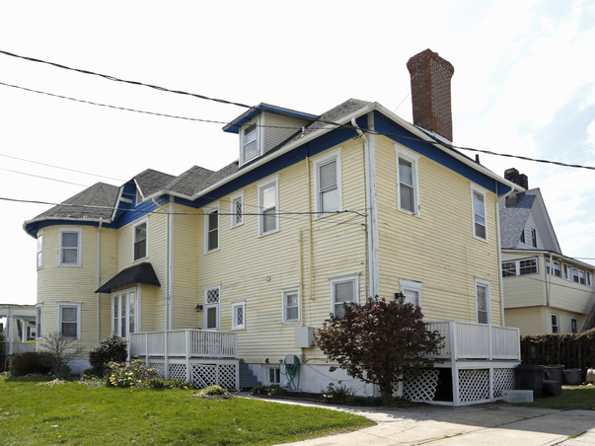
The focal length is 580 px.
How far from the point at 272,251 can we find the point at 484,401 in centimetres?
727

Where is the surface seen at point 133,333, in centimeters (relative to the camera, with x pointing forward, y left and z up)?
(2041, 577, -387)

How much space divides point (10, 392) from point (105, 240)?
33.9 ft

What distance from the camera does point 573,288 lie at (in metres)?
31.7

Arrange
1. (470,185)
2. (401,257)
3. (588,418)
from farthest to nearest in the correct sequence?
(470,185) → (401,257) → (588,418)

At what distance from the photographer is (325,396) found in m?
14.1

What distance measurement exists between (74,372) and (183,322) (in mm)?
5806

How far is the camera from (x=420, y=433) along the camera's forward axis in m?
9.58

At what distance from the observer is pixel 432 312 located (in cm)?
1636

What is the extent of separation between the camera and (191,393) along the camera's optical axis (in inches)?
552

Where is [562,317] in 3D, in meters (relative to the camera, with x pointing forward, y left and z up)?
(30.83, -14.04, -4.98)

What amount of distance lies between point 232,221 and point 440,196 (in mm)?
6977

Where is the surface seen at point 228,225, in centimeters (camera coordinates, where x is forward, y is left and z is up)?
(2009, 239, -8)

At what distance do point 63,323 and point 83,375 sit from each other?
19.6 ft

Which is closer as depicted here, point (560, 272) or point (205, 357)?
point (205, 357)

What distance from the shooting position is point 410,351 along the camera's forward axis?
41.3ft

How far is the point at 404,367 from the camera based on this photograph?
13.0 m

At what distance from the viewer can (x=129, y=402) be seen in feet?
40.3

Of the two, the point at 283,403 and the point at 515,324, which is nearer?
the point at 283,403

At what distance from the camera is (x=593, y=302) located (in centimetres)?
3438

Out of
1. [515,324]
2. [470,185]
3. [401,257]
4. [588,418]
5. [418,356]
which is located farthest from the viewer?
[515,324]

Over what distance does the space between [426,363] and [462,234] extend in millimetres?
6512

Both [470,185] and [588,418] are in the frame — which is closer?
[588,418]
